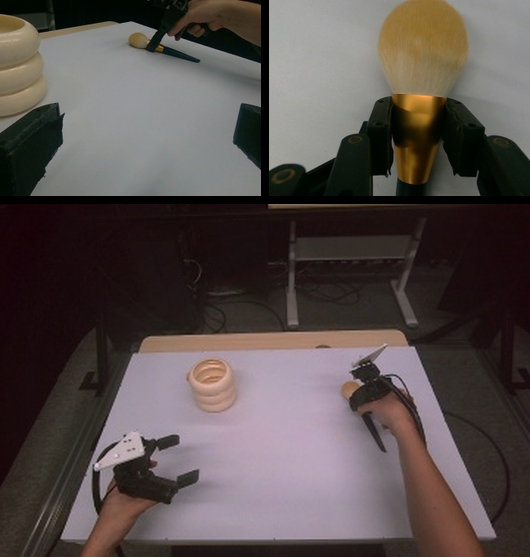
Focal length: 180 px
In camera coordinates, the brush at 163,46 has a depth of 458 mm.
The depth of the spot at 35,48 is 210 mm.
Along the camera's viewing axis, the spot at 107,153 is 198 mm out.
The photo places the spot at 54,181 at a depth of 164 mm.
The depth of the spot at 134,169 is 187 mm.
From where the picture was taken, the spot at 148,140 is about 222 mm away.
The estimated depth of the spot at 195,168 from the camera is 199 mm.
